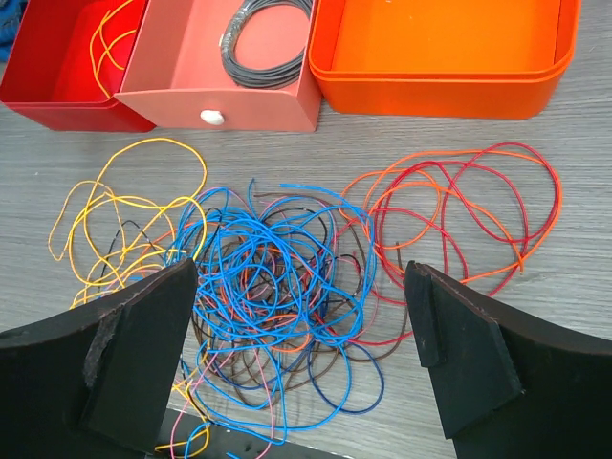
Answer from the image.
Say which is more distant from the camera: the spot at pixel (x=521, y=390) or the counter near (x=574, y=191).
the counter near (x=574, y=191)
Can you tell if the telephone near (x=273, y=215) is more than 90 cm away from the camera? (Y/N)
I can't find the telephone in this picture.
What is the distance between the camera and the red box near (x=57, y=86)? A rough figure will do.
approximately 47 cm
